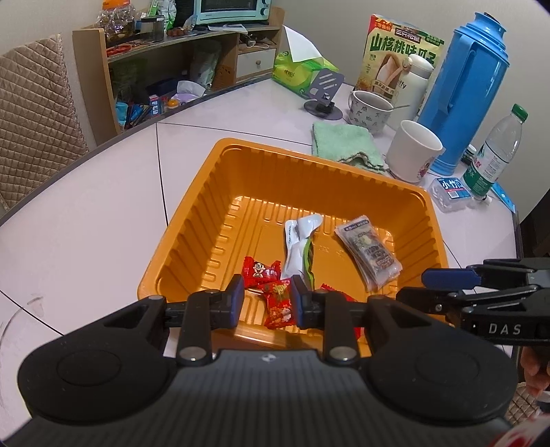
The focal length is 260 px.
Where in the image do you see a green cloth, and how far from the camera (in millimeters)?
(345, 141), 404 millimeters

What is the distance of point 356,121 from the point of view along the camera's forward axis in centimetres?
46.8

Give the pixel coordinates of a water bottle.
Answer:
(495, 151)

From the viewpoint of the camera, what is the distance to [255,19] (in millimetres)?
972

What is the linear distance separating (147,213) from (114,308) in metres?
0.125

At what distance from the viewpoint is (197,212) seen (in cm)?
23.4

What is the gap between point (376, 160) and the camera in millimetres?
389

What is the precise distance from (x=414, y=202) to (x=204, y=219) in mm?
253

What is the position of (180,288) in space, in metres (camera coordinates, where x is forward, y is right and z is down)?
(0.207, -0.076, 0.061)

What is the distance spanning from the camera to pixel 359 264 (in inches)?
10.70

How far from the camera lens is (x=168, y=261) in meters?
0.188

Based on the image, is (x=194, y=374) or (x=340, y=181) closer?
(x=194, y=374)

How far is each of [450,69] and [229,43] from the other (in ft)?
3.107

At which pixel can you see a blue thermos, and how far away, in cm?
(468, 86), 30.6 cm

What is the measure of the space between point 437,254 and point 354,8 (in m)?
1.122

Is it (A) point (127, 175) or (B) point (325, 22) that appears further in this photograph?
(B) point (325, 22)

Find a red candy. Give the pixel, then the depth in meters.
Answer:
[278, 304], 0.222 meters

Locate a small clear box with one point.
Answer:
(449, 193)

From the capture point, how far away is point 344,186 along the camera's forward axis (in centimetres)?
29.8

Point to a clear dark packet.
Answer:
(373, 256)

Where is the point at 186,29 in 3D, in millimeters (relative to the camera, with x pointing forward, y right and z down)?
(793, -334, -763)

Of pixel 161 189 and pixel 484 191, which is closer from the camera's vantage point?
pixel 161 189

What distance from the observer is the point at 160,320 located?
0.083 m
